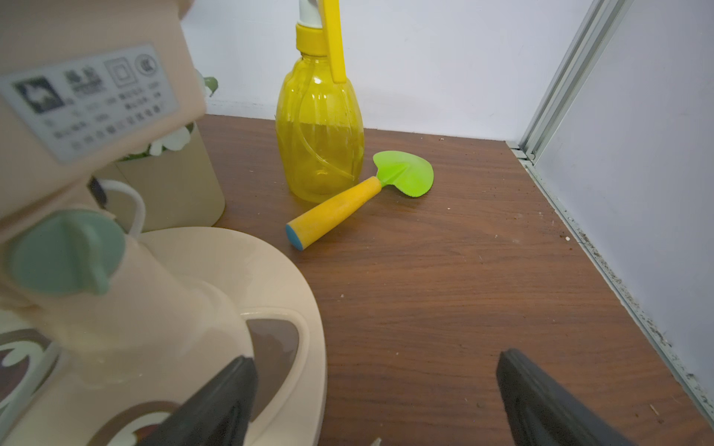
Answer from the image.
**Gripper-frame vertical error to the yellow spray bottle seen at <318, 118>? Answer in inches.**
up by 2.7 inches

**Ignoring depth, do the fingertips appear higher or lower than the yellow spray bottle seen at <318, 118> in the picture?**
lower

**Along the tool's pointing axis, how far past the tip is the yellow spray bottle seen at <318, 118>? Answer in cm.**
17.0 centimetres

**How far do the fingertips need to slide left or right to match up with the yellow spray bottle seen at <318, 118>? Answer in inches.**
left by 1.6 inches

